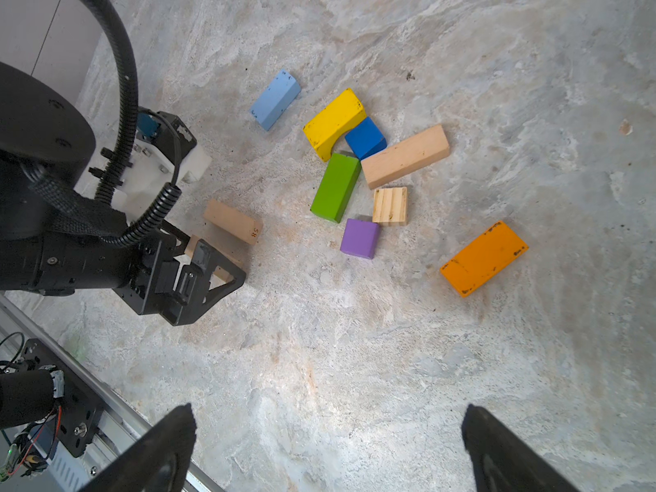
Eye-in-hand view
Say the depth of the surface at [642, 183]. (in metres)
The depth is 0.203m.
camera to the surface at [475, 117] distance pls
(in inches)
About 10.1in from the camera.
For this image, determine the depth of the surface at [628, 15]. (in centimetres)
About 23.0cm.
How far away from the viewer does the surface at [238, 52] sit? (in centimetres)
I'd say 38.7cm.
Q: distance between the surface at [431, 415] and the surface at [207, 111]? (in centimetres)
It comes to 42.4cm.
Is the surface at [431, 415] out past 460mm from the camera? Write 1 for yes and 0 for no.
0
